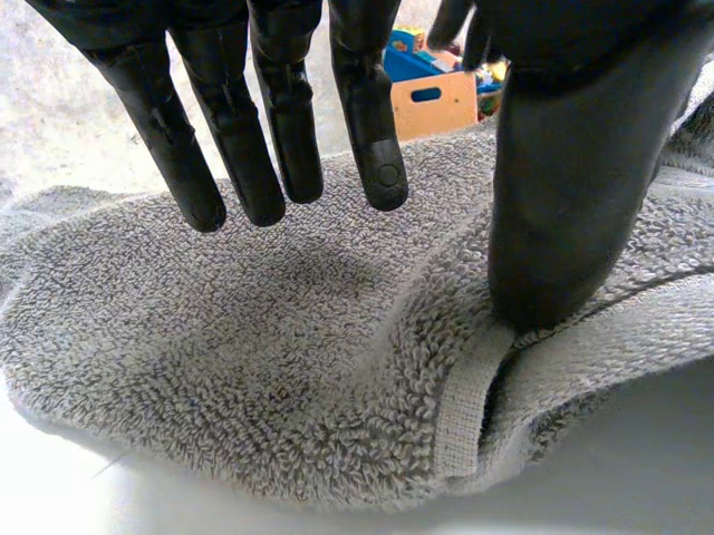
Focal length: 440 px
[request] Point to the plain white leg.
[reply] plain white leg not visible
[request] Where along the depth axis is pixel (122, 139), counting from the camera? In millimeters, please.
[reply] 679 millimetres
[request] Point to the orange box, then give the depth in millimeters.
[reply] (437, 103), 1169 millimetres
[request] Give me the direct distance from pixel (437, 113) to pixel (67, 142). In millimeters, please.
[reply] 876 millimetres
